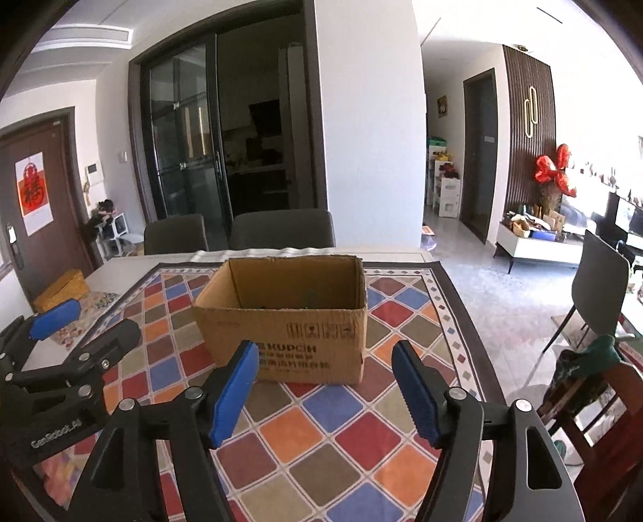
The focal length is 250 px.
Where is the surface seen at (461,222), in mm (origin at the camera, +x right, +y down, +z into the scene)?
(1939, -772, 3097)

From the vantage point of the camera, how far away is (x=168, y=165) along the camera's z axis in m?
1.527

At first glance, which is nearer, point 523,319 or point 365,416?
point 365,416

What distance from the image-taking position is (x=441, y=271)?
62.0cm

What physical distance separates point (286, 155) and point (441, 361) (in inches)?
63.48

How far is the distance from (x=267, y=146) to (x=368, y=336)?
11.558 ft

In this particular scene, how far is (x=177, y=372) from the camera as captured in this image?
14.61 inches

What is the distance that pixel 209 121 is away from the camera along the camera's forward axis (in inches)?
52.12

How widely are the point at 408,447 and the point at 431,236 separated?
2.101 meters

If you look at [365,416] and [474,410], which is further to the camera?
[365,416]

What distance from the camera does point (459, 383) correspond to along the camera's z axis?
1.069 feet

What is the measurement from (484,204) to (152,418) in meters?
3.367

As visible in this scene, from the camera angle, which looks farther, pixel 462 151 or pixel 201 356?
pixel 462 151

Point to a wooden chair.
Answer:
[620, 438]

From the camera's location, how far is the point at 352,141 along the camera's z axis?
1.244m

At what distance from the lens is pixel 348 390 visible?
0.344 meters

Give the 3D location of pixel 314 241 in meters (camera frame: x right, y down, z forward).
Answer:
(-0.033, -0.115, 0.812)

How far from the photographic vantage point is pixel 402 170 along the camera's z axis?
130.1 centimetres
